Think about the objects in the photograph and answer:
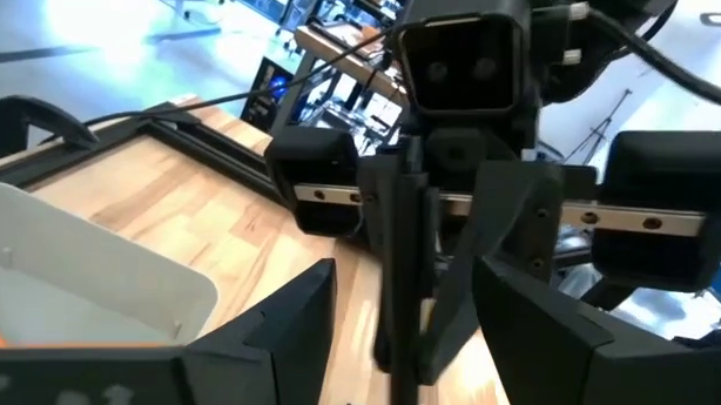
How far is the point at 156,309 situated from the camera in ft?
1.06

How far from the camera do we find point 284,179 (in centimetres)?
19.1

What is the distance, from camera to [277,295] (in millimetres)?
80

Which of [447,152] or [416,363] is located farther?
[447,152]

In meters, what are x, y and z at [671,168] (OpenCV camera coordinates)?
(0.101, -0.011, 0.121)

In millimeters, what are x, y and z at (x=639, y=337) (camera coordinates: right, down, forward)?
(45, 22, 60)

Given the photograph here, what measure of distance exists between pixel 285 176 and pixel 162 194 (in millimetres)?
348

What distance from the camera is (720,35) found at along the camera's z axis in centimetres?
351.5

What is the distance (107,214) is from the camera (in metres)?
0.41

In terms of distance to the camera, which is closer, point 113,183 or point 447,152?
point 447,152

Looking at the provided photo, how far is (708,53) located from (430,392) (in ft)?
15.82

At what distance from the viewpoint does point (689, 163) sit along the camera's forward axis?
0.388 feet

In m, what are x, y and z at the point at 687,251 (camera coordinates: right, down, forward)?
(0.127, 0.019, 0.143)

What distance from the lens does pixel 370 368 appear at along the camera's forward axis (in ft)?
1.36

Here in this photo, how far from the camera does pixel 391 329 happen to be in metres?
0.11

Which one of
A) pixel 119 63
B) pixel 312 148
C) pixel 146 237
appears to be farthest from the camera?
pixel 119 63

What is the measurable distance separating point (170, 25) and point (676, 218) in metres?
3.87

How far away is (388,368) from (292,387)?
54mm

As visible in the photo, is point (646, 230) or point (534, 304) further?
point (646, 230)

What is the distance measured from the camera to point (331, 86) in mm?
2879

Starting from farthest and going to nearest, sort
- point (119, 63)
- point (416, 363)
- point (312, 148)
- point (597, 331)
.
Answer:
point (119, 63) → point (312, 148) → point (416, 363) → point (597, 331)

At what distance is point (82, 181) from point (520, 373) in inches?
19.40

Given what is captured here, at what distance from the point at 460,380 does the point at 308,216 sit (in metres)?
0.36
